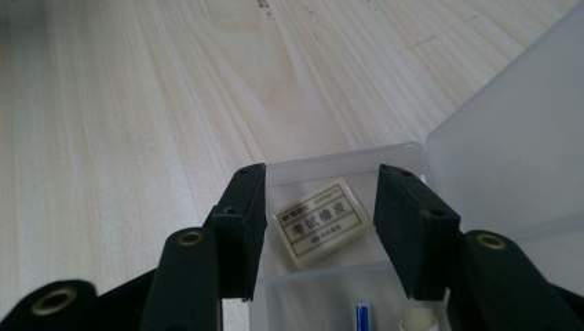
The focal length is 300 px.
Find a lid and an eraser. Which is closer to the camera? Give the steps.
Lid: at (496, 130), depth: about 8.6 cm
Eraser: at (321, 222), depth: about 11.4 cm
Depths: 8.6 < 11.4
Answer: lid
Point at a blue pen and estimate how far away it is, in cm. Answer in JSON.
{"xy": [361, 313], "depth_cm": 10.4}
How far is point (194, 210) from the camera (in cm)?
13.6
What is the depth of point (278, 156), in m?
0.14
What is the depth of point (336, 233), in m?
0.11
